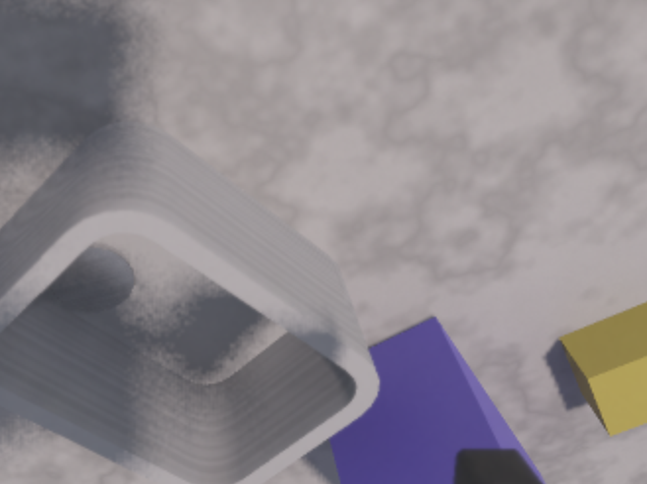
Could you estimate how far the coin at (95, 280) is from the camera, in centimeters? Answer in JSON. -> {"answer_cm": 17.9}
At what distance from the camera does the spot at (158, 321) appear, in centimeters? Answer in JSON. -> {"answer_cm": 19.6}
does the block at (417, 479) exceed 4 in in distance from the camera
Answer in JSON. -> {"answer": true}
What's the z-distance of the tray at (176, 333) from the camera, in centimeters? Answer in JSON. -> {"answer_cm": 20.0}
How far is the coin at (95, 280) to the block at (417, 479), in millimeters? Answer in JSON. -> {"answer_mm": 98}
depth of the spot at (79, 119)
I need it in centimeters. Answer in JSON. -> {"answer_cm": 15.4}
